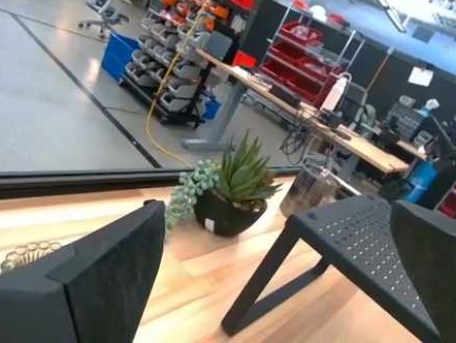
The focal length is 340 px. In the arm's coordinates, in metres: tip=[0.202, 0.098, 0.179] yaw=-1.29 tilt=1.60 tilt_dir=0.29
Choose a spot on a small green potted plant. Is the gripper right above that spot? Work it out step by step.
Small green potted plant: pixel (230, 207)
Spot straight below the gripper: below the picture
Offset right in the picture ~ 0.029 m
Offset up in the picture ~ 0.278 m
Picture right, in the arm's axes = (cos(yaw), sin(yaw)) = (cos(-1.29), sin(-1.29)) = (0.277, -0.961)
Picture up, in the arm's axes = (-sin(yaw), cos(yaw)) = (0.961, 0.277)
Move = offset right * picture right + offset up * picture up = 0.029 * (0.277, -0.961) + 0.278 * (0.961, 0.277) = (0.275, 0.049) m
New position = tip + move = (0.202, 0.098) + (0.275, 0.049) = (0.477, 0.147) m
Length of the move = sqrt(0.275**2 + 0.049**2) = 0.279 m
Lined up (within 0.02 m)? 0.279 >= 0.02, so no
